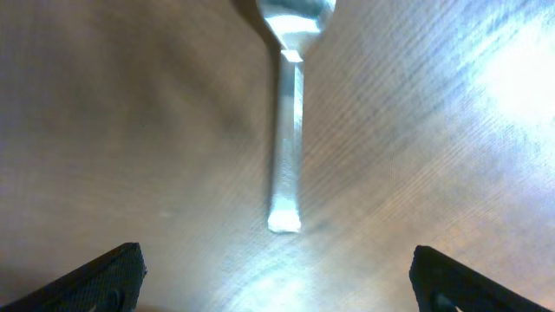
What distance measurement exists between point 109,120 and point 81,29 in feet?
0.14

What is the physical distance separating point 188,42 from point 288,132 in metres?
0.06

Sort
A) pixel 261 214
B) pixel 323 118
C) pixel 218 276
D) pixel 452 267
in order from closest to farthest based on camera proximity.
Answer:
1. pixel 452 267
2. pixel 323 118
3. pixel 261 214
4. pixel 218 276

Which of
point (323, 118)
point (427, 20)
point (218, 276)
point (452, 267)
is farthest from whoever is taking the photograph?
point (218, 276)

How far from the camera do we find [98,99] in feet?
0.44

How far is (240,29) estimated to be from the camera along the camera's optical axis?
0.387 ft

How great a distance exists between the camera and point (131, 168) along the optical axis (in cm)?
15.8

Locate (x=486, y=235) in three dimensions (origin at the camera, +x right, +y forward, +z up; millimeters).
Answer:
(146, 192, -56)

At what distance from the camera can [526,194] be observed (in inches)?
6.76

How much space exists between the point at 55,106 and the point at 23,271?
15.6 centimetres

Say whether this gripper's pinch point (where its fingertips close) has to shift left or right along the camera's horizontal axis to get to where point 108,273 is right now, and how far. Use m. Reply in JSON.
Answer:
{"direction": "left", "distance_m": 0.045}

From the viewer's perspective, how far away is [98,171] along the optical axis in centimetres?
15.9

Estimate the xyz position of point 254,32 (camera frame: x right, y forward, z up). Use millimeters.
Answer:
(-9, 119, 52)

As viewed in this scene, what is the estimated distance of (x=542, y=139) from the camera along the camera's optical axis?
0.493 feet

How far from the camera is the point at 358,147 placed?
151mm

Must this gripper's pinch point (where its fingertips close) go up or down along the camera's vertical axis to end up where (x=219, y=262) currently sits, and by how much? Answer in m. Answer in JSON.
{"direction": "down", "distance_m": 0.043}

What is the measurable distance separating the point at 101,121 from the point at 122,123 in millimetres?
10

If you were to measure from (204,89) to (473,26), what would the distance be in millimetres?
121

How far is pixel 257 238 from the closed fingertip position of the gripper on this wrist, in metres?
0.10

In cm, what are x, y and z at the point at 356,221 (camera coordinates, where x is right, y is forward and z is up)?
(5.3, 18.3, -4.3)

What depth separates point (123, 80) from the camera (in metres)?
0.13

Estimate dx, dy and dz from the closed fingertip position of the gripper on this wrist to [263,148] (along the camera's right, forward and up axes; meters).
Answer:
(-0.006, 0.056, 0.038)

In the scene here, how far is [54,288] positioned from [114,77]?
0.10 metres

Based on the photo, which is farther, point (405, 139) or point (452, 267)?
point (405, 139)

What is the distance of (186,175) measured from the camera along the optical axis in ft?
0.53

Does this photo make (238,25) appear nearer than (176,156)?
Yes

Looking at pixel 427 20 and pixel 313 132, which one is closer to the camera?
pixel 427 20
